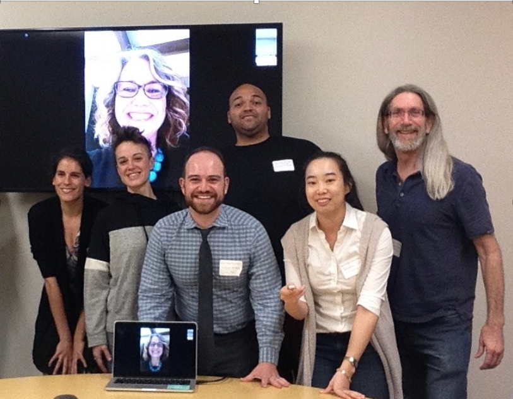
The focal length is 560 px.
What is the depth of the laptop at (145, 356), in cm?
193.4
